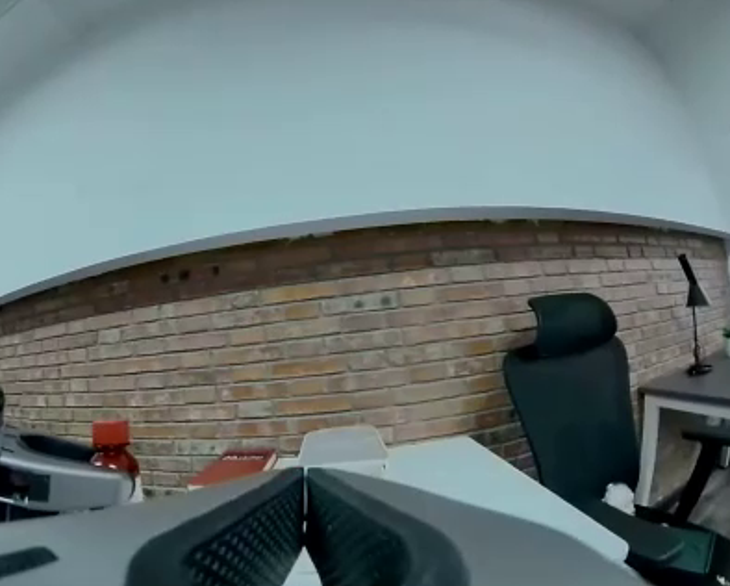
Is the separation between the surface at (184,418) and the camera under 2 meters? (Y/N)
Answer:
Y.
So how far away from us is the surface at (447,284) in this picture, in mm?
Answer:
876 millimeters.
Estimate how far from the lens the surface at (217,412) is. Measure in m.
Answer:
0.724 meters.
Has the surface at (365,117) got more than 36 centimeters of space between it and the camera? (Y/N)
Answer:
Y.
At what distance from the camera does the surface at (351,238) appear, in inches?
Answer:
34.2 inches.
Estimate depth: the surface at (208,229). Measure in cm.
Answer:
68.0 centimeters.
